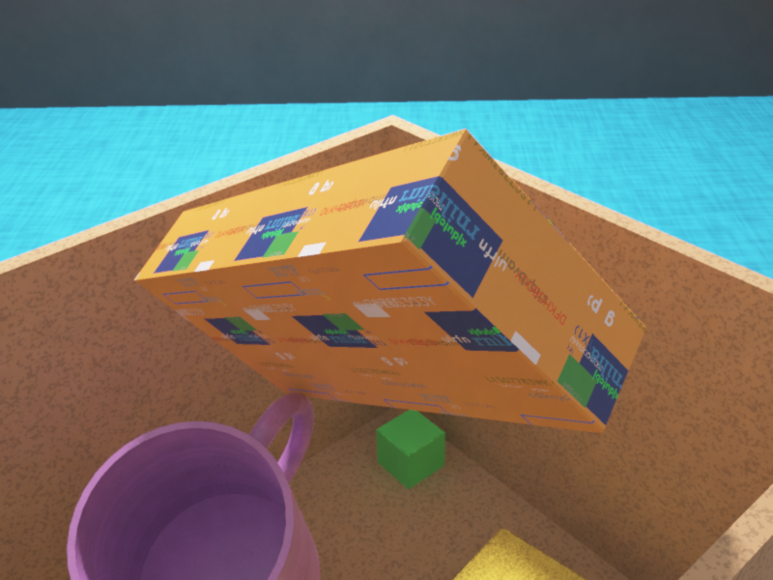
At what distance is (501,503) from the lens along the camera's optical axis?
523 millimetres

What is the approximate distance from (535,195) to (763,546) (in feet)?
0.707

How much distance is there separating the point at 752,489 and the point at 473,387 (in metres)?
0.192

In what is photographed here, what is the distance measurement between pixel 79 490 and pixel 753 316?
1.122 ft

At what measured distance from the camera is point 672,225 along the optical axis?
2.630 feet

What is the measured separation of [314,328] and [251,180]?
16.0cm

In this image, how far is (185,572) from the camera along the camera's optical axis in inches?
15.29

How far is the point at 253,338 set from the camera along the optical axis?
1.115ft

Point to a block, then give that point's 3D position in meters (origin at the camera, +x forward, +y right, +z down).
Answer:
[411,448], at (0.521, 0.016, 0.099)

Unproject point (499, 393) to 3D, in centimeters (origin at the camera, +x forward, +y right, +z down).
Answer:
(25.7, 3.5, 3.2)

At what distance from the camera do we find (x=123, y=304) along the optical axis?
40.7 centimetres

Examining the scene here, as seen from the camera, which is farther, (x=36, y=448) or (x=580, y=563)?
(x=580, y=563)

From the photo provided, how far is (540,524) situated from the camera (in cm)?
50.9

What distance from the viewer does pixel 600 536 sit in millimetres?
480

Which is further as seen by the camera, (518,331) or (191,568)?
(191,568)

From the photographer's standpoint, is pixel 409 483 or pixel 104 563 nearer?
pixel 104 563

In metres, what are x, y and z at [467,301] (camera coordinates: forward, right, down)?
(0.214, 0.021, 0.003)

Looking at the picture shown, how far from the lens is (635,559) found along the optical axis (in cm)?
46.4
